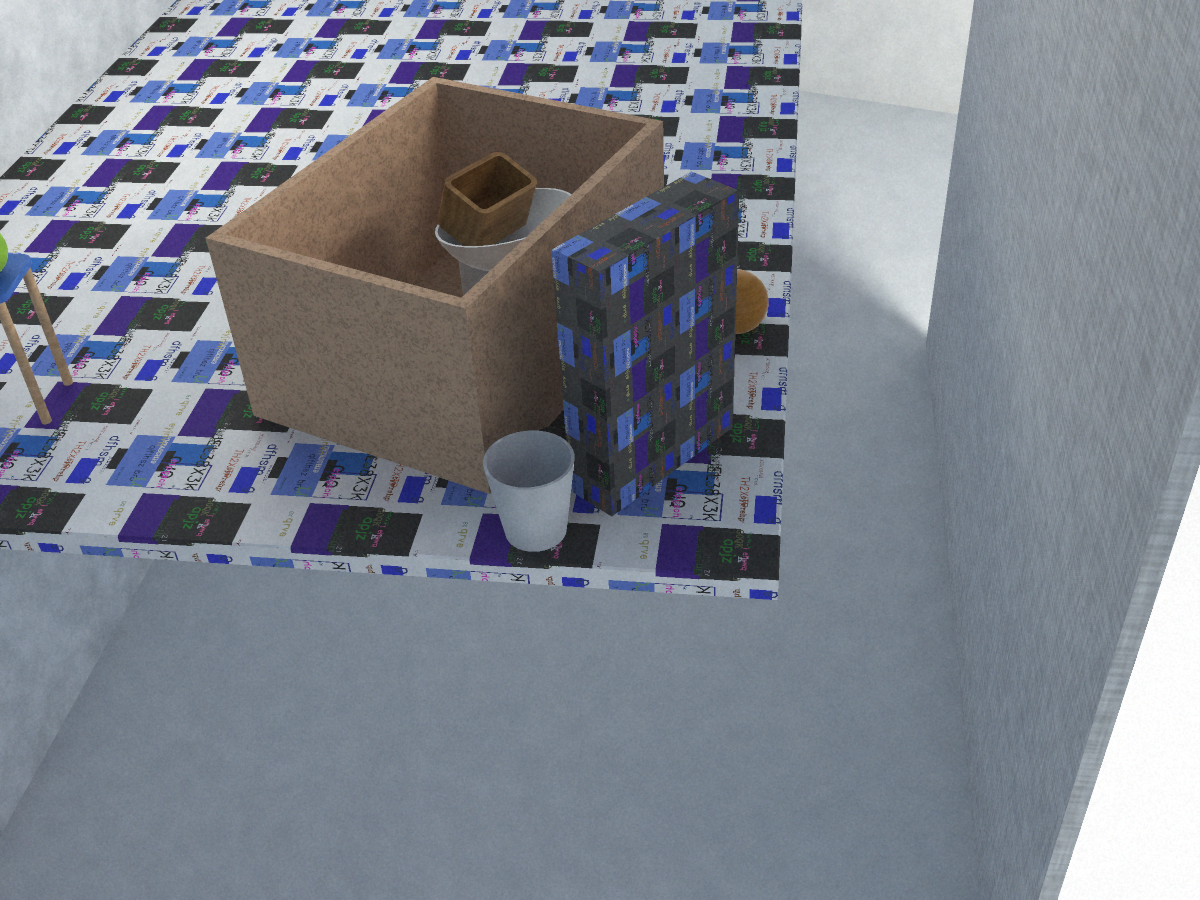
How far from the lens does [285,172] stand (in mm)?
1845

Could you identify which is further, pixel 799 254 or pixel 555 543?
pixel 799 254

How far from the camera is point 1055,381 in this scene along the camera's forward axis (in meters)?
1.494

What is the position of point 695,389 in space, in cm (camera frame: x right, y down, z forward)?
(9.3, -5.9, 127.8)

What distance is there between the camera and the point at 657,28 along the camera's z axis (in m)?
2.181

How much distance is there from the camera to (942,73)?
3.588 meters

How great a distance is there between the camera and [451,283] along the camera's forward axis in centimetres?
159.7

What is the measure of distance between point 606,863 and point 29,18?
1488 mm

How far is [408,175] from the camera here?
5.017ft

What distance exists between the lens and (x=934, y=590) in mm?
2259

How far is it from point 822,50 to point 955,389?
67.39 inches

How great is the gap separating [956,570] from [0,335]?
4.892 ft

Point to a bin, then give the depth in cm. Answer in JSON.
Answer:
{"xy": [485, 192], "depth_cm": 146.8}

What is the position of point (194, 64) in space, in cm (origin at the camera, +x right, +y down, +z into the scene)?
(-66.4, -63.1, 215.0)

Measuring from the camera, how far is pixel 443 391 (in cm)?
124.2

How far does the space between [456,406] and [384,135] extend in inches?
15.55

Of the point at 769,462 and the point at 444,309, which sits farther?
the point at 769,462

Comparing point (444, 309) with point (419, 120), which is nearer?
point (444, 309)
